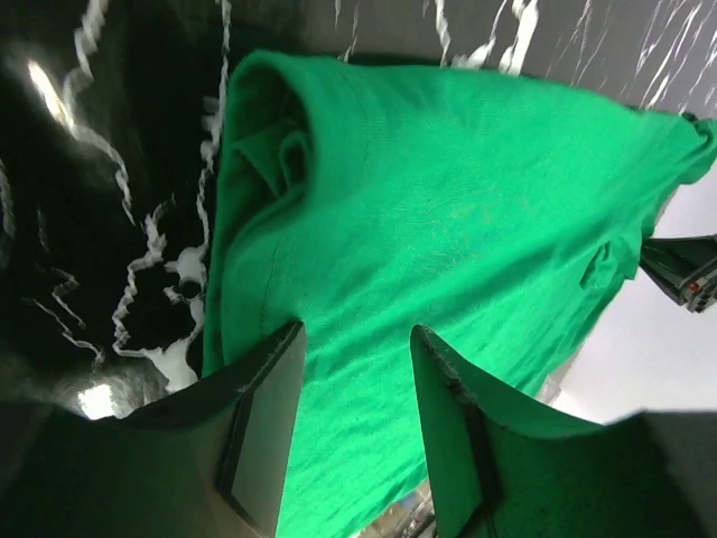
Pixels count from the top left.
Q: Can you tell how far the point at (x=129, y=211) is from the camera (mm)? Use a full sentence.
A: Measured from the camera, the point at (x=129, y=211) is 91 millimetres away.
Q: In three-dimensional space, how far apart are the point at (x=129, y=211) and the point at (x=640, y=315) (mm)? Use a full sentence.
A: The point at (x=129, y=211) and the point at (x=640, y=315) are 827 millimetres apart.
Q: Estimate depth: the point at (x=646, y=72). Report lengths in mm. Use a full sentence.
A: The z-distance from the camera to the point at (x=646, y=72) is 270 millimetres.
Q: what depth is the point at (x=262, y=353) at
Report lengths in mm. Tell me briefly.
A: The point at (x=262, y=353) is at a depth of 109 millimetres.
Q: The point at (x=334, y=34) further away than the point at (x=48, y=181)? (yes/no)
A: yes
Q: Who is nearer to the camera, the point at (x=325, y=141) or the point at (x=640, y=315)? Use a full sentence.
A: Of the point at (x=325, y=141) and the point at (x=640, y=315), the one in front from the camera's view is the point at (x=325, y=141).
